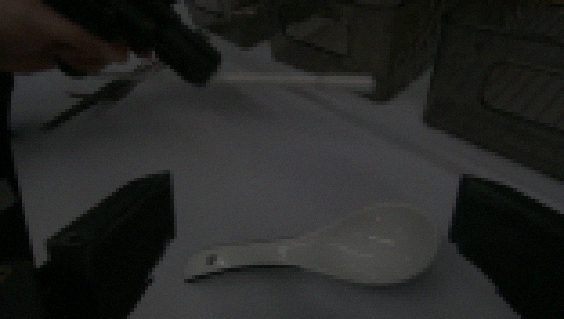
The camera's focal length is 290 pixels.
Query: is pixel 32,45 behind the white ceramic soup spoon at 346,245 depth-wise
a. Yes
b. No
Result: a. Yes
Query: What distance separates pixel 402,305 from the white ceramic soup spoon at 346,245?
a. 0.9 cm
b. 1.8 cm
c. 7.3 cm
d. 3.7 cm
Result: d. 3.7 cm
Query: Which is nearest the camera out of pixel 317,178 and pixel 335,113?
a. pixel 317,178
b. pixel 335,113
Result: a. pixel 317,178
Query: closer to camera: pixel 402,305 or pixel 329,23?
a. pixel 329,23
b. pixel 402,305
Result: b. pixel 402,305
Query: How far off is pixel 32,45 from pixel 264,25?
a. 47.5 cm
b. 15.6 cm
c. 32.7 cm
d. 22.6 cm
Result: d. 22.6 cm
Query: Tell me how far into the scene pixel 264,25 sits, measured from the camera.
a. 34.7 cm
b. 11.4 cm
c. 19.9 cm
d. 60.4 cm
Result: a. 34.7 cm
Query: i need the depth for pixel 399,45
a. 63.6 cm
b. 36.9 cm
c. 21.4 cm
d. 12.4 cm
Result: c. 21.4 cm
